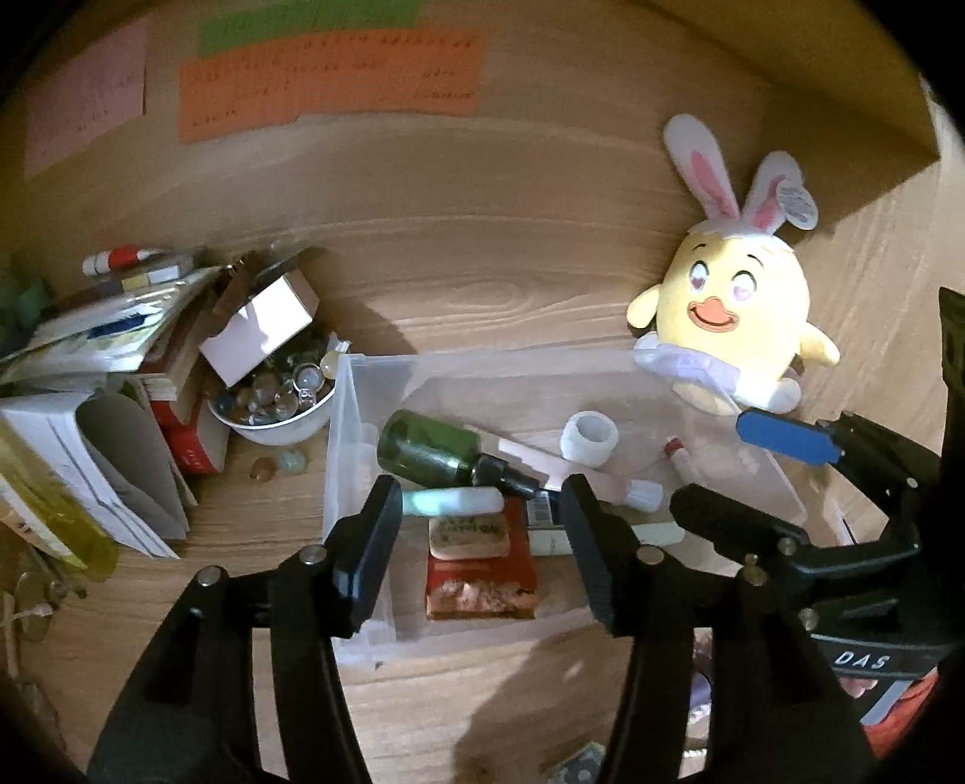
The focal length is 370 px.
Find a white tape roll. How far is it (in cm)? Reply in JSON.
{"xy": [591, 436], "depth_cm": 26.2}
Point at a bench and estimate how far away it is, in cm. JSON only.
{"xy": [482, 288], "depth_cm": 30.8}
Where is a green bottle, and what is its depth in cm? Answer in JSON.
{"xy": [424, 448], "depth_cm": 20.5}
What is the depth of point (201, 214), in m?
0.183
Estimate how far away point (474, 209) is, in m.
0.258
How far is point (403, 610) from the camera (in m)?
0.175
